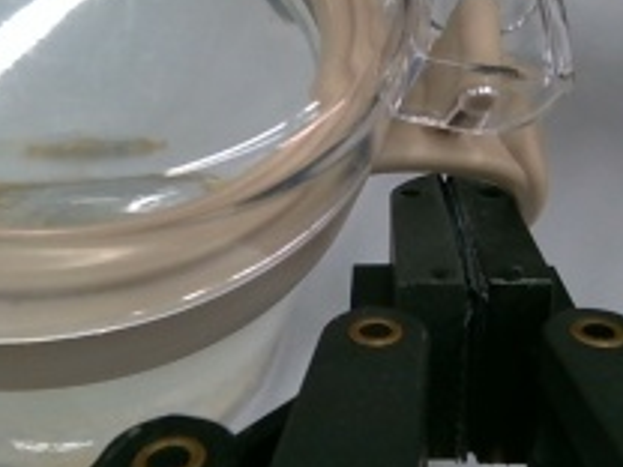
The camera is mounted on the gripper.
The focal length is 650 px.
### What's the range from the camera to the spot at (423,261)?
approximately 0.08 m

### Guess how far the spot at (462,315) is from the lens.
approximately 0.08 m

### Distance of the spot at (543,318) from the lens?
approximately 0.07 m

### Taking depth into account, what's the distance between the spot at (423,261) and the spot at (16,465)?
approximately 0.10 m

